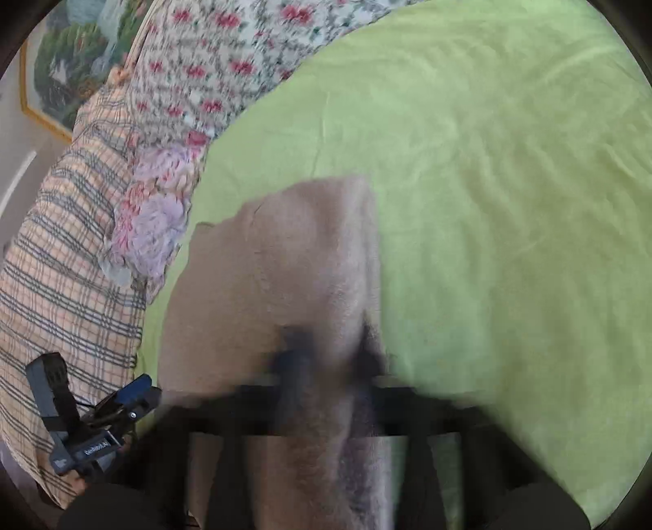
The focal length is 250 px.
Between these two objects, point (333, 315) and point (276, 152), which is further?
point (276, 152)

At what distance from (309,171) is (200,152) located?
0.459 metres

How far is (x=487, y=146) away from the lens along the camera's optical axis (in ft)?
0.451

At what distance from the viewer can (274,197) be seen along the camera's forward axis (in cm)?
17.1

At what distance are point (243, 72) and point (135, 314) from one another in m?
0.609

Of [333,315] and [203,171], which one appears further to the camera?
[203,171]

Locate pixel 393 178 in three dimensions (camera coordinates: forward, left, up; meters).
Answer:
(0.187, -0.057, 0.072)

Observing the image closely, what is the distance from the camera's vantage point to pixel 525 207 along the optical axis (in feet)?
0.343

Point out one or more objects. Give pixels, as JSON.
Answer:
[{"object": "plaid blanket", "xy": [61, 265]}]

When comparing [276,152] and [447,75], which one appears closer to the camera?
[447,75]

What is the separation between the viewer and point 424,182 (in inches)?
6.54

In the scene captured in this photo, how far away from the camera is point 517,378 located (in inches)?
3.04

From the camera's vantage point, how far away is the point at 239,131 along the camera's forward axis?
17.16 inches

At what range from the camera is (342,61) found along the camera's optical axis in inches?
10.65

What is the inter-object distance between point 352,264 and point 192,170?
611 millimetres

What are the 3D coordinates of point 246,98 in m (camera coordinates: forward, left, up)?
(0.412, 0.157, 0.349)

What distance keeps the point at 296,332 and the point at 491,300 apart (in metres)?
0.098

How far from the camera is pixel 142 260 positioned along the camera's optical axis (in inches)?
20.00
